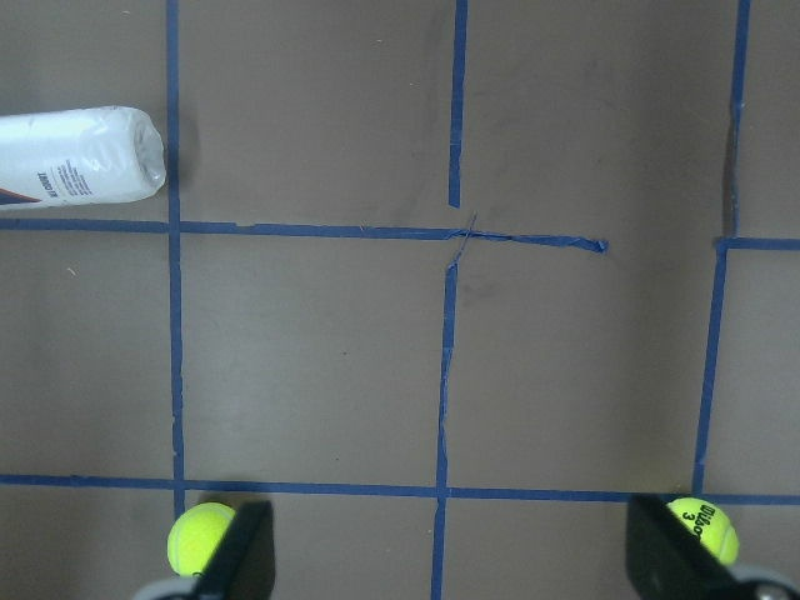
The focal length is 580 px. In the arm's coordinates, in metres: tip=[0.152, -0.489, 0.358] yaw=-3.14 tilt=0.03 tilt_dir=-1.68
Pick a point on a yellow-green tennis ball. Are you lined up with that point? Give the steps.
Yellow-green tennis ball: pixel (195, 534)
Going straight down, the gripper lands at: (418, 338)
Offset right in the image: about -0.194 m
Offset up in the image: about -0.161 m
Image right, in the arm's axes = (cos(yaw), sin(yaw)) = (cos(-3.14), sin(-3.14)) = (-1.000, -0.002)
Image up, in the arm's axes = (-sin(yaw), cos(yaw)) = (0.002, -1.000)
Move = offset right * image right + offset up * image up = -0.194 * (-1.000, -0.002) + (-0.161) * (0.002, -1.000) = (0.194, 0.161) m
Goal = tip + move = (0.152, -0.489) + (0.194, 0.161) = (0.346, -0.328) m
Length of the move = sqrt(0.194^2 + 0.161^2) = 0.252 m
Lined up (within 0.02 m)? 0.252 >= 0.02, so no
